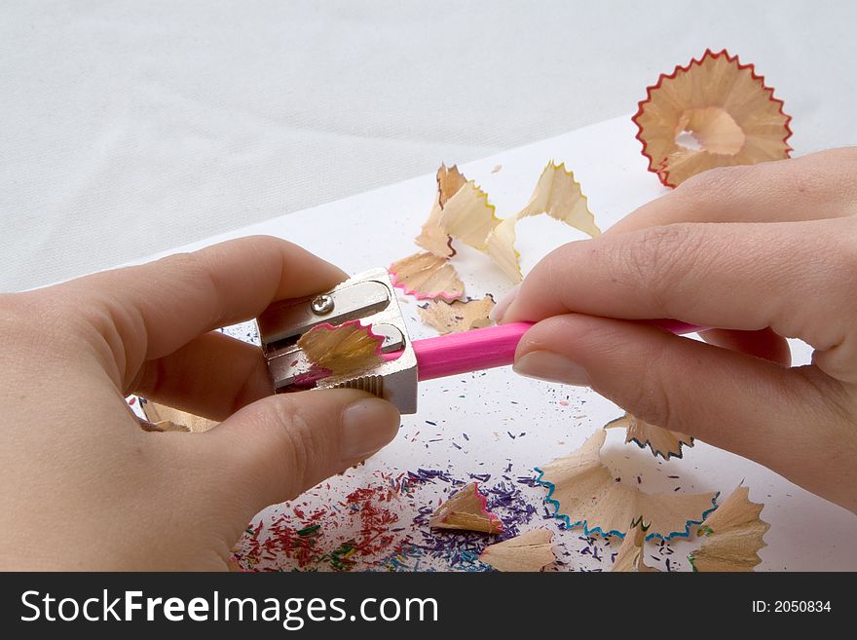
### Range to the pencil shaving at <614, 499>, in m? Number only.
0.244

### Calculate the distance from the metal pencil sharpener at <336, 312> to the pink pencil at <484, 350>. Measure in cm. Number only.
2.7

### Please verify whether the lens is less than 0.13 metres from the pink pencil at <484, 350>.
no

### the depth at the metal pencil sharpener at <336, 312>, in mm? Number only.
238

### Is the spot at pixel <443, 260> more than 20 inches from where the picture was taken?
no

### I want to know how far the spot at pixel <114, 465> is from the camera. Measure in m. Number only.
0.189

